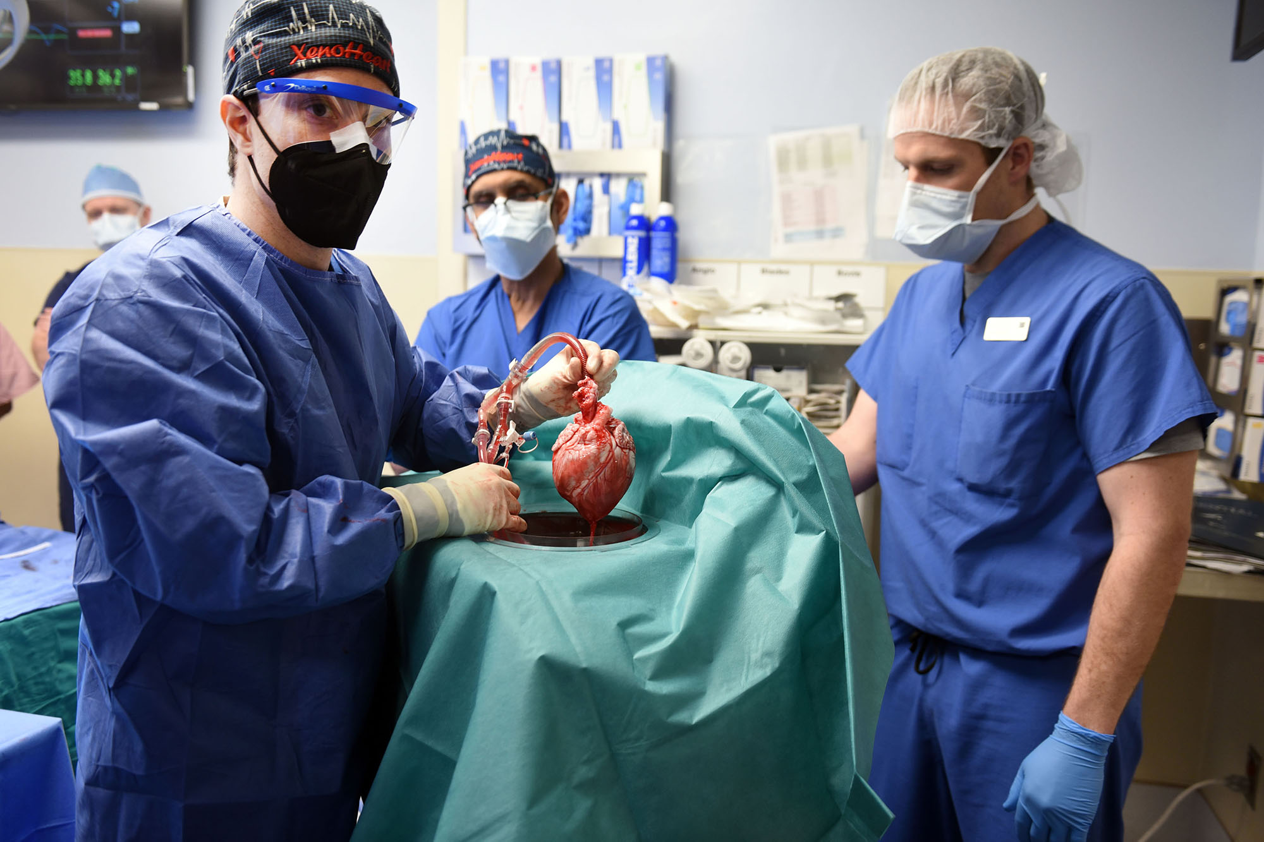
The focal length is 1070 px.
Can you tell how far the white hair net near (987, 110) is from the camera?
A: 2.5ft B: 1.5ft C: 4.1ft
C
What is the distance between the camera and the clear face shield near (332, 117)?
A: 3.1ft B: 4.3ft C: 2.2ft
A
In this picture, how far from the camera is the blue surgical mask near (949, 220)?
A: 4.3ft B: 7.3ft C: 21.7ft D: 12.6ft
A
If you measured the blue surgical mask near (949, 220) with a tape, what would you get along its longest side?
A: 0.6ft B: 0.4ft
A
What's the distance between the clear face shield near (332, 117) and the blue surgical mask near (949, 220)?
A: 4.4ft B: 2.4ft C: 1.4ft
B
